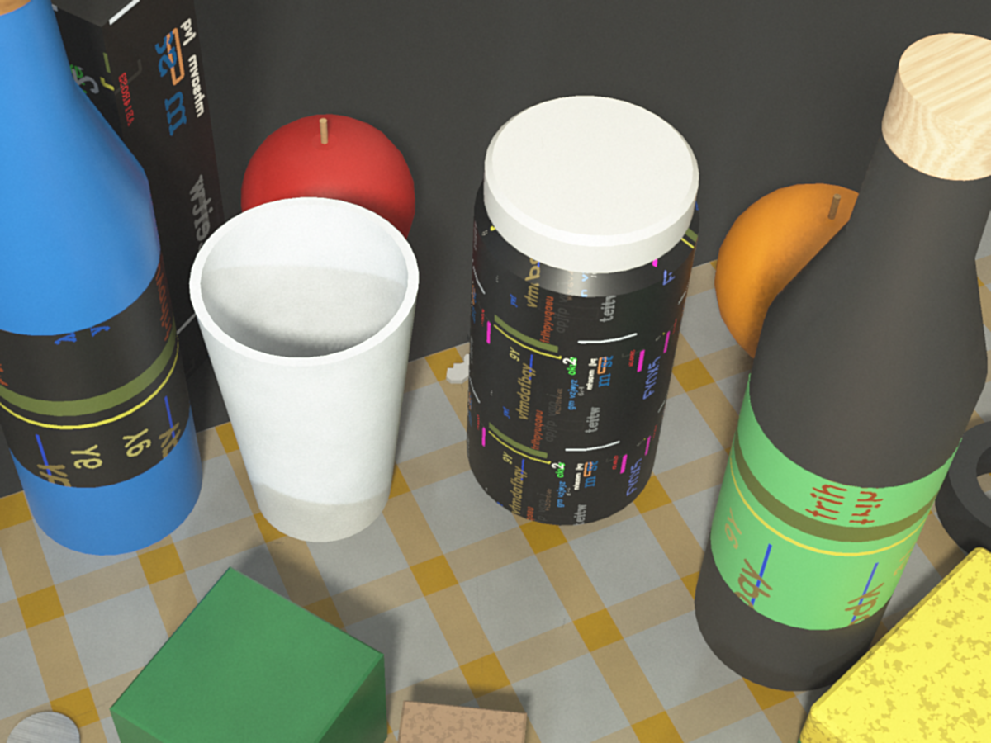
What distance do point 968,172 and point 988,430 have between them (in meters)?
0.225

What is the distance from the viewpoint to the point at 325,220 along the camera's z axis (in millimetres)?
495

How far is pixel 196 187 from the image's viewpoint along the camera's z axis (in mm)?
530

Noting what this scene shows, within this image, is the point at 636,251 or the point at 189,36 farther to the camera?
the point at 189,36

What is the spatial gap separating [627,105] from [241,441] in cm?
16.1

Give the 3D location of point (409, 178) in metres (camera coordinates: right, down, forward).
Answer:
(-0.032, -0.072, 0.594)

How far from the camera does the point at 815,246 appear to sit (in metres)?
0.547

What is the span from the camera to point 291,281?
51.2 cm

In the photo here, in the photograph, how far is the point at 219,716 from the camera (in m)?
0.439

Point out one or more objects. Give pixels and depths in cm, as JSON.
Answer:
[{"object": "jar", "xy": [576, 305], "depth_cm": 45.3}, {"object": "cup", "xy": [305, 309], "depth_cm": 52.2}]

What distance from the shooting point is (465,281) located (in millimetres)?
619

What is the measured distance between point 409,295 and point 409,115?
0.743ft

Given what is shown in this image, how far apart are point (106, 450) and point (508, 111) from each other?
267mm

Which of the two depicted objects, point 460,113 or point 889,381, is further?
point 460,113

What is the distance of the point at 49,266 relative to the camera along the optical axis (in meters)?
0.426

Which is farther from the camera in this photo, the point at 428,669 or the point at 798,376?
the point at 428,669

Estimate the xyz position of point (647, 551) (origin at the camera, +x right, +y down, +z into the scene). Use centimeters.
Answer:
(5.2, 6.2, 54.3)

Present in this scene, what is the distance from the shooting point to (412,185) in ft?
1.965
